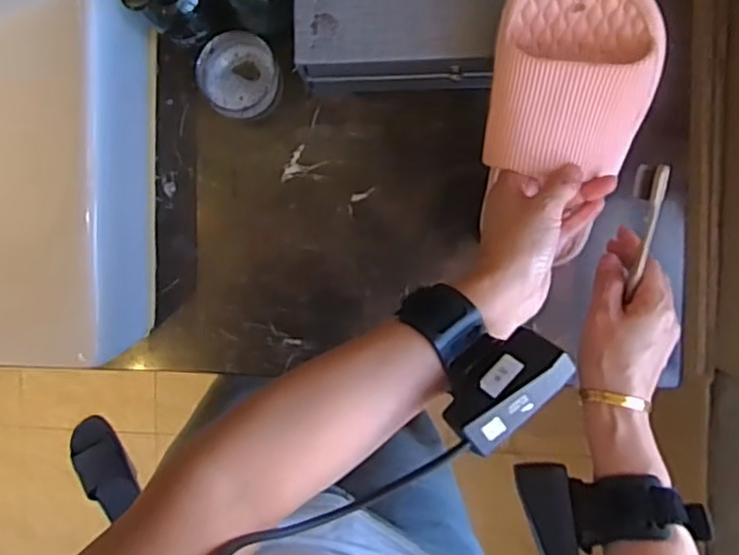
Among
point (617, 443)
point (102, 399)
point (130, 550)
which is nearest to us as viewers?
point (130, 550)

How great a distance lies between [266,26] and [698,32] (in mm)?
686

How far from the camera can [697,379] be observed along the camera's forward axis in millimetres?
1070

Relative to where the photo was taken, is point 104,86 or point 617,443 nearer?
point 617,443

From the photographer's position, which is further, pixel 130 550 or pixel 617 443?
pixel 617 443

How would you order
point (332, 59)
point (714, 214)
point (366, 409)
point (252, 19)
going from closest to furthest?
point (366, 409) < point (332, 59) < point (252, 19) < point (714, 214)

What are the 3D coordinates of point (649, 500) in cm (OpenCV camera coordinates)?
(15.9, 12.9, 42.8)

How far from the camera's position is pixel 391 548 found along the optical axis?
46.7 cm

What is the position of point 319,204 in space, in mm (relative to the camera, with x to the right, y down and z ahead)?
(-50, -71, 640)

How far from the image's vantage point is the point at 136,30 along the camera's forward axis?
0.584 meters

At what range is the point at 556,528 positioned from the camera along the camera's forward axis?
1.499 feet

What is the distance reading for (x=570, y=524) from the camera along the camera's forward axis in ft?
1.484

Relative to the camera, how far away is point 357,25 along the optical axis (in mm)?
496

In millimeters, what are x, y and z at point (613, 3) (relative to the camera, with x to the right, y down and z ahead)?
(153, -177, 446)

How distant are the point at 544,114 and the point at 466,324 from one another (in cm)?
17.3

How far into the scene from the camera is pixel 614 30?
46.1 cm

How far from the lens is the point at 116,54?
52.5 cm

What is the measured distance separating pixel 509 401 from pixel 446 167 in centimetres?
31.0

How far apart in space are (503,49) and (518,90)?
0.031 metres

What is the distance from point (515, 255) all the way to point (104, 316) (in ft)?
1.060

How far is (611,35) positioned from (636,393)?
0.234m

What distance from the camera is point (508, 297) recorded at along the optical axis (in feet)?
1.361

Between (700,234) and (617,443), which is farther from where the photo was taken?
(700,234)
